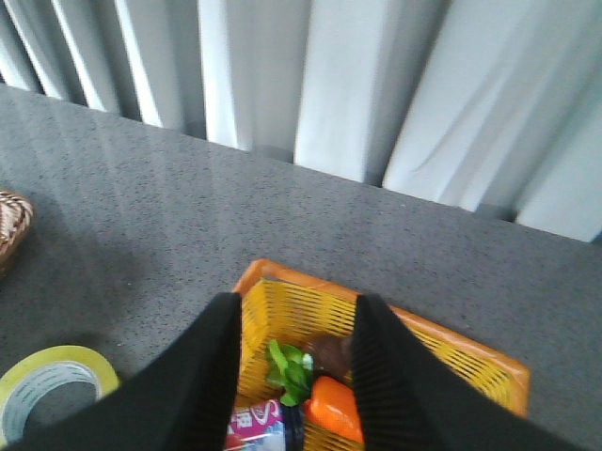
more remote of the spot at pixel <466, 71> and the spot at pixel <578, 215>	the spot at pixel <578, 215>
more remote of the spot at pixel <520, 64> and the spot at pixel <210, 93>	the spot at pixel <210, 93>
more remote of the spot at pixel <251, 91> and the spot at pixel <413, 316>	the spot at pixel <251, 91>
